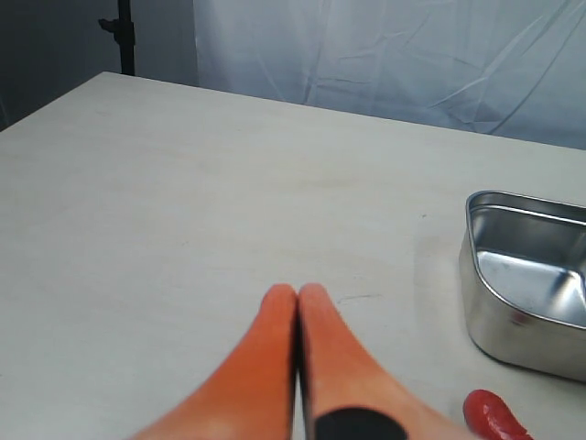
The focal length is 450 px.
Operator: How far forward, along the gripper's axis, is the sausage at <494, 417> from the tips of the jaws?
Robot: Measured along the approach axis, the fingertips are short of the sausage at <494, 417> by 0.103 m.
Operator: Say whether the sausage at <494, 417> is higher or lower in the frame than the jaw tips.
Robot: In the frame, the sausage at <494, 417> appears lower than the jaw tips.
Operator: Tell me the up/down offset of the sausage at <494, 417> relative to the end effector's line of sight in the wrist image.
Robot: In the tool frame, the sausage at <494, 417>'s up/down displacement from the approach line is 0.140 m down.
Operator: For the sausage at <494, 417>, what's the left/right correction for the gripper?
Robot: The horizontal offset in the image from the tool tip to the sausage at <494, 417> is 0.117 m right.
